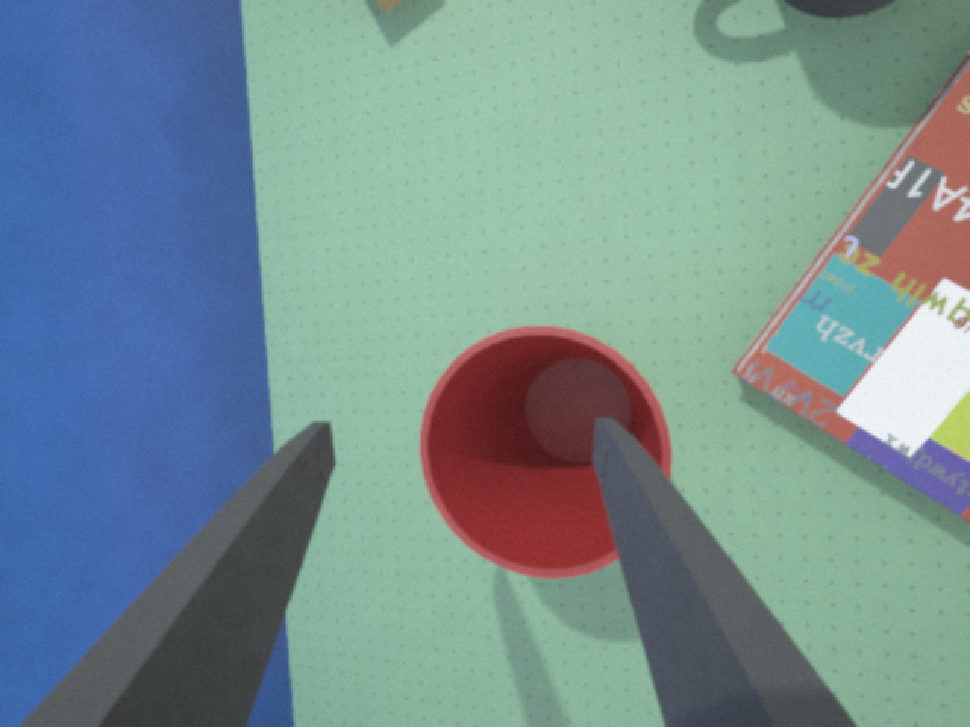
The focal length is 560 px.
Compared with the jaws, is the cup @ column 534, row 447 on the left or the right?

Right.

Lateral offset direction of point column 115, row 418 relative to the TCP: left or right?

Left.

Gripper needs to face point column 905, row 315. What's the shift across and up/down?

7.1in right, 0.7in up.

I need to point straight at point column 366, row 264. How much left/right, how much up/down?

2.4in left, 0.7in up.

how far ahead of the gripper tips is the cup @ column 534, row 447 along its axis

3.8in.

